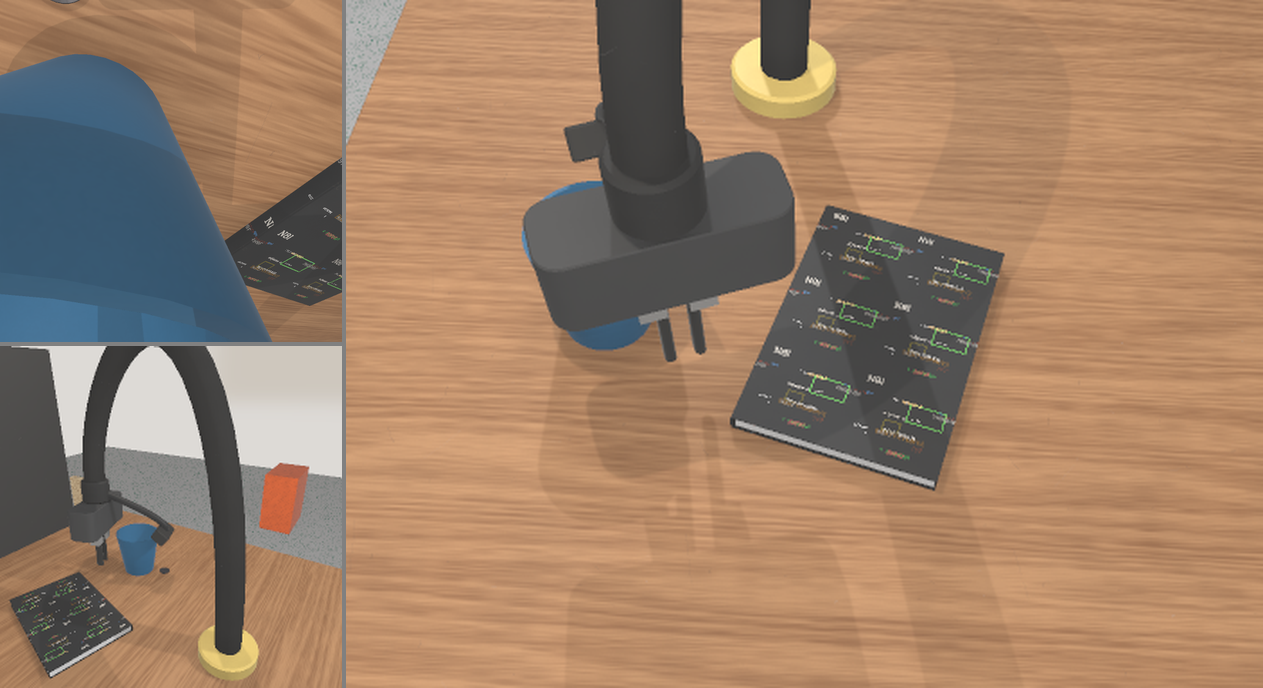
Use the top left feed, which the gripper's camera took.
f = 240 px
- camera-to-cup seen at x=106, y=218 distance (centimeters): 2.2
- the surface at x=96, y=44 depth (centimeters): 8.6
- the surface at x=283, y=13 range from camera (centimeters): 8.4
- camera distance the surface at x=303, y=195 minus the surface at x=165, y=230 (centimeters): 11.3
- the surface at x=315, y=212 distance to camera (centimeters): 13.9
- distance from camera to the surface at x=125, y=38 (centimeters): 8.6
- the surface at x=236, y=78 z-depth (centimeters): 9.8
